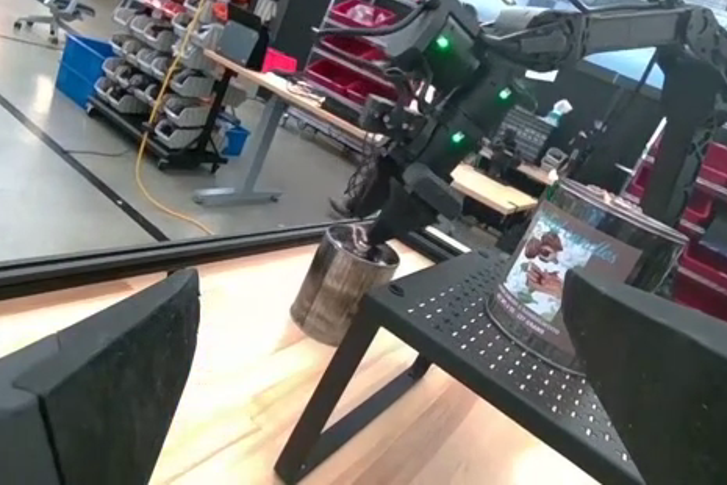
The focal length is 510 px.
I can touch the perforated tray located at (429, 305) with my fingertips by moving 1.5 in right, 3.5 in down and 5.7 in forward.
